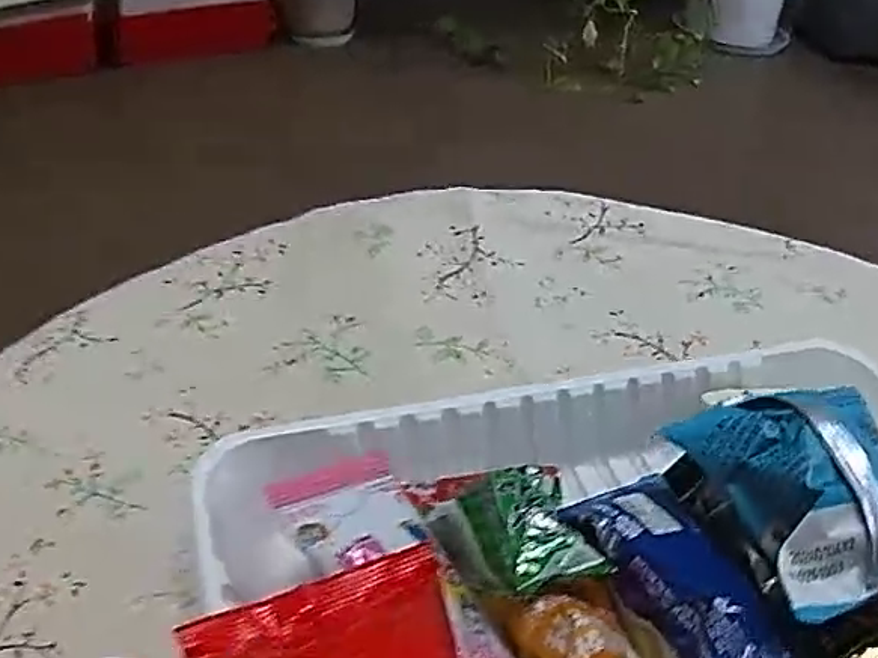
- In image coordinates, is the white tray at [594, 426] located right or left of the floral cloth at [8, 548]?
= right
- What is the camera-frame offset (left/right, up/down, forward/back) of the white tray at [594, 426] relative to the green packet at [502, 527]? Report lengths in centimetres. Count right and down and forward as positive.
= 3.2, -3.2, 6.0
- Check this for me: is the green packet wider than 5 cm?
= No.
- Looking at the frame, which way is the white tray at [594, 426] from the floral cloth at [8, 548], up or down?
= up
